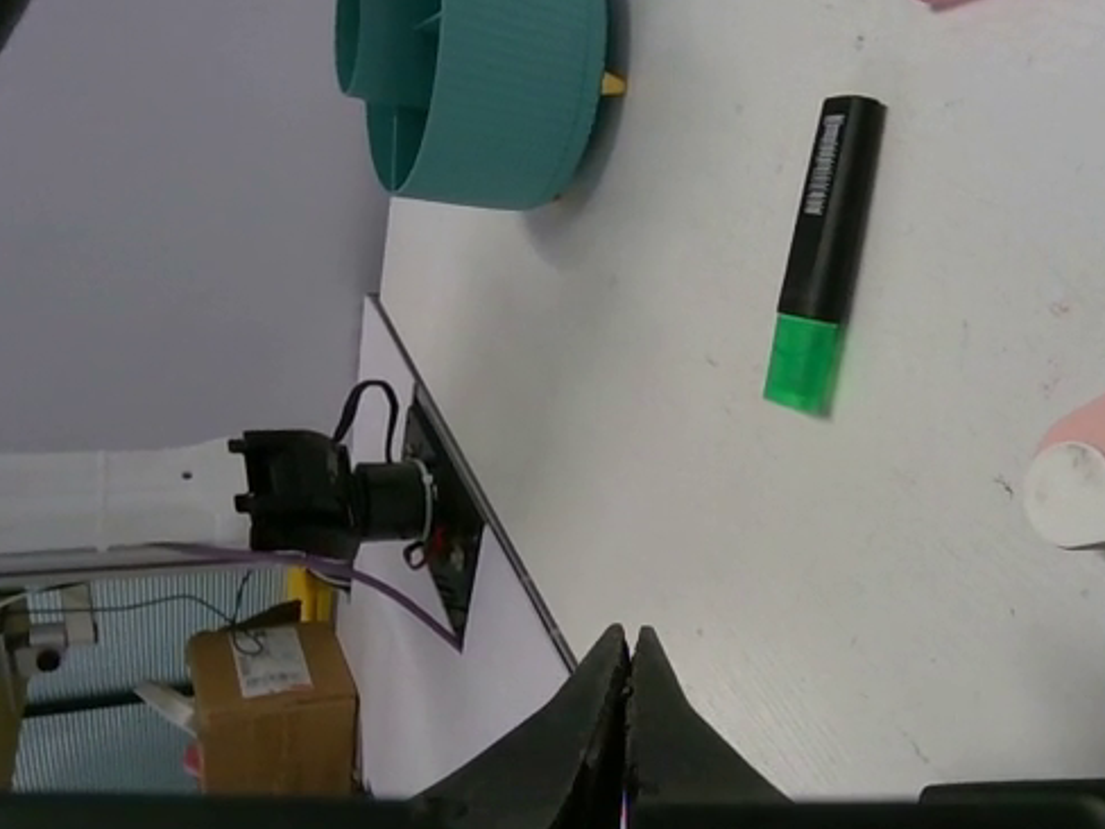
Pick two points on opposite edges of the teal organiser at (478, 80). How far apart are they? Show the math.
Actual size: about 12.1 cm
Opposite edges: (358, 99), (598, 99)
Size in the image = 598 - 358 = 240 px
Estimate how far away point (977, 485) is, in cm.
26.9
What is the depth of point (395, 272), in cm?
81.6
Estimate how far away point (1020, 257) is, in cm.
25.1
